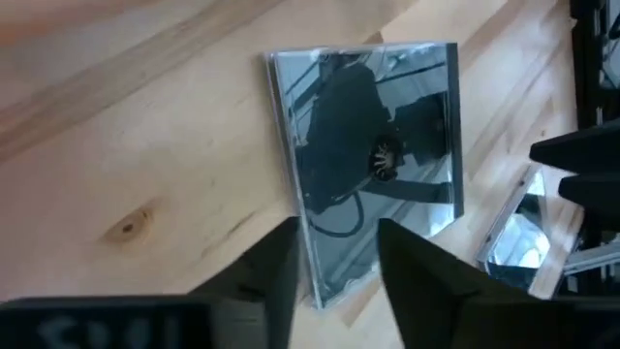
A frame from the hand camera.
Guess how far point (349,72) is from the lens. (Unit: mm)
Roughly 159 millimetres.
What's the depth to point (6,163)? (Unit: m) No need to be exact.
The camera is 0.09 metres from point (6,163).
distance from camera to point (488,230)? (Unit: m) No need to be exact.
0.29 metres or so.
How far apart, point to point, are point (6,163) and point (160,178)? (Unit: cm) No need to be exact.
I'd say 4 centimetres.
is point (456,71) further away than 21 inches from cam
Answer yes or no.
no
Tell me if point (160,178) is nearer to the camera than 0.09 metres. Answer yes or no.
no
